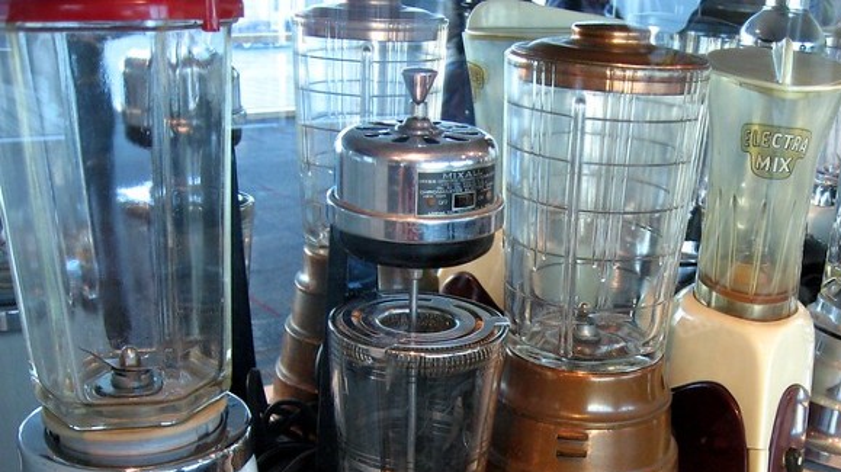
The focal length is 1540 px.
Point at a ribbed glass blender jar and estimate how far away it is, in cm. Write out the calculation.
Location: (597, 192)
Edge pixels: (583, 369), (609, 23)
Span in the image = sqrt((609 - 583)^2 + (369 - 23)^2) = 347 px
Real span ≈ 24.2 cm
Depth = focal length * real span / span in the image = 1540 * 24.2 / 347 = 107.4 cm
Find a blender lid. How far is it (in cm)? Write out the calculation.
Location: (606, 61)
Edge pixels: (507, 54), (706, 70)
Span in the image = sqrt((706 - 507)^2 + (70 - 54)^2) = 200 px
Real span ≈ 12.7 cm
Depth = focal length * real span / span in the image = 1540 * 12.7 / 200 = 97.8 cm
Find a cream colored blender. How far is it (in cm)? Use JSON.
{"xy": [750, 295], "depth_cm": 111.1}
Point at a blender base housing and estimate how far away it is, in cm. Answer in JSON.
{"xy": [741, 421], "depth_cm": 108.8}
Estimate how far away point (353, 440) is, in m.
0.955
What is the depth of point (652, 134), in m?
1.077
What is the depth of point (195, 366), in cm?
96.2
